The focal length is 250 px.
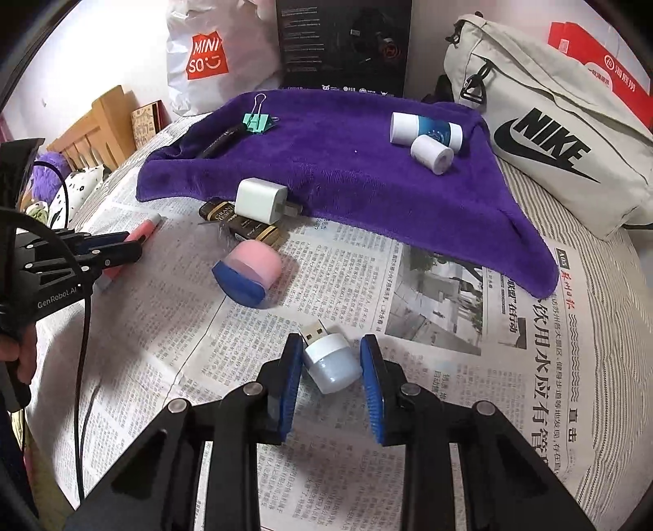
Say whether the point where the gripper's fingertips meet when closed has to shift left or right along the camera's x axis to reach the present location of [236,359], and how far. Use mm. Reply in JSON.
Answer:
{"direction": "left", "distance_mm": 53}

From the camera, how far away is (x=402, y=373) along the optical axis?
3.64 inches

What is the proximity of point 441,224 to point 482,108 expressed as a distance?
0.22 m

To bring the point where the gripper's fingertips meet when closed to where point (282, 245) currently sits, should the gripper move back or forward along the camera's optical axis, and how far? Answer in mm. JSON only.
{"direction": "forward", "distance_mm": 40}

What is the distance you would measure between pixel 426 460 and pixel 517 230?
148mm

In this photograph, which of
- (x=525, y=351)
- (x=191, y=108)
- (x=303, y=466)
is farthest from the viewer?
(x=191, y=108)

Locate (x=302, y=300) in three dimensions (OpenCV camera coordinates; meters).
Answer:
(-0.017, 0.013, 0.146)

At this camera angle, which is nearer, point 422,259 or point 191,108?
point 422,259

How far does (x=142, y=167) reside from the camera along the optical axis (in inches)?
7.70

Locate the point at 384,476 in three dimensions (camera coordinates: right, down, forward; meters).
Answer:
(0.025, 0.093, 0.089)

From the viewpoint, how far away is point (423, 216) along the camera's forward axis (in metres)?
0.15

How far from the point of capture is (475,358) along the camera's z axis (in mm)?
121

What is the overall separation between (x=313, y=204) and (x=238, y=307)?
0.09 metres

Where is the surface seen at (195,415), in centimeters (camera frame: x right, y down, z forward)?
(-4.6, 4.6, 6.6)

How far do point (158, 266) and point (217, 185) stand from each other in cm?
8.2

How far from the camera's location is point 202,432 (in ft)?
0.20

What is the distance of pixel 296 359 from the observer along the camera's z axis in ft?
0.33

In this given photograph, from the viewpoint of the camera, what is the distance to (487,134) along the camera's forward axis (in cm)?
22.6

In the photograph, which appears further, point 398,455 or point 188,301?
point 188,301

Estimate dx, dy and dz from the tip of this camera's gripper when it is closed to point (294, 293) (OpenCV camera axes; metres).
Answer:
(-0.023, -0.027, 0.019)

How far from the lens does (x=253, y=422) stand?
0.213 ft

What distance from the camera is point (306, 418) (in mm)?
107

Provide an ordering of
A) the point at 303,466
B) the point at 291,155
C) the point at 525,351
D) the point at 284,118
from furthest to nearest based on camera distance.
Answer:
the point at 284,118, the point at 291,155, the point at 525,351, the point at 303,466

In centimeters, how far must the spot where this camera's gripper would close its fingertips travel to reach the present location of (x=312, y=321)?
1.9

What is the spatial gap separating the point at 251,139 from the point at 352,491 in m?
0.33

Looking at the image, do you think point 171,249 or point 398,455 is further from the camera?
point 171,249

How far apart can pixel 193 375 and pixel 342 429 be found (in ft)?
0.28
